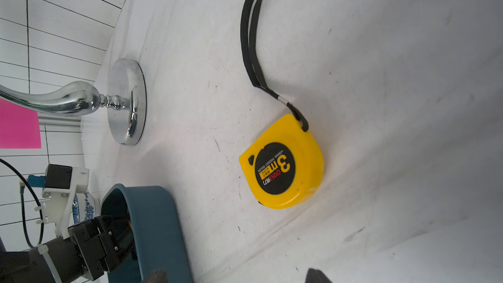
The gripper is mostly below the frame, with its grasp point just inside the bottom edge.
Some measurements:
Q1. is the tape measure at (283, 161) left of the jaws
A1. Nope.

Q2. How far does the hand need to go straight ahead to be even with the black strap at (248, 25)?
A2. It's 5.9 in.

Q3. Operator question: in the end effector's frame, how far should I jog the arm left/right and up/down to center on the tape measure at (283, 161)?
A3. Move 1.2 in right and 1.1 in up.

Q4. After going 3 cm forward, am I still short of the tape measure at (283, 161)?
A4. Yep.

